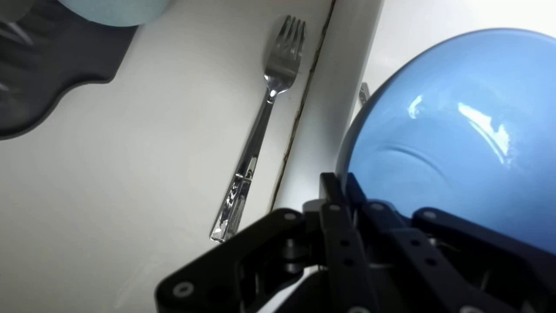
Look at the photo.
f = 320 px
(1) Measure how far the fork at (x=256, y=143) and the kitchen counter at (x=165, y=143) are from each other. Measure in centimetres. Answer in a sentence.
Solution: The 3D distance between the fork at (x=256, y=143) and the kitchen counter at (x=165, y=143) comes to 7.2 centimetres.
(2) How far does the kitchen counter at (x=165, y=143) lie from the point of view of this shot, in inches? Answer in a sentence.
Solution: Along the camera's viewing axis, the kitchen counter at (x=165, y=143) is 9.9 inches out.
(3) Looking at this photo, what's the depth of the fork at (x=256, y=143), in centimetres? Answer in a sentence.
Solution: Relative to the camera, the fork at (x=256, y=143) sits at a depth of 26.4 centimetres.
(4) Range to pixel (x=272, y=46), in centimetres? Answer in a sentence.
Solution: The z-distance from the camera to pixel (x=272, y=46) is 27.2 centimetres.
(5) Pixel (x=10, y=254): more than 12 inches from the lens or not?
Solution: Nope
